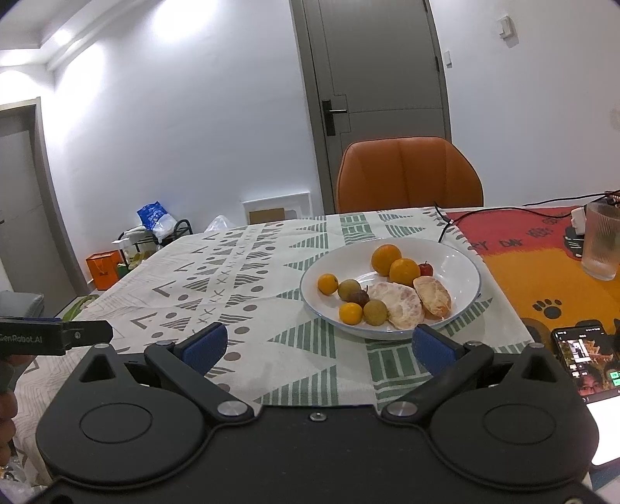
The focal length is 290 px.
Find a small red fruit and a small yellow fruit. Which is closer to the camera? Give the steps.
Small red fruit: pixel (425, 268), depth ≈ 34.8 cm
Small yellow fruit: pixel (349, 312), depth ≈ 29.4 cm
Compare the depths: 29.4 < 34.8
Answer: small yellow fruit
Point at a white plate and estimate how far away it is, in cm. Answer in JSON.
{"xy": [349, 261], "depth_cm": 39.7}
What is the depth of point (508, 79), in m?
0.818
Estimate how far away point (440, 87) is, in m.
1.502
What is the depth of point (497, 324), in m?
0.257
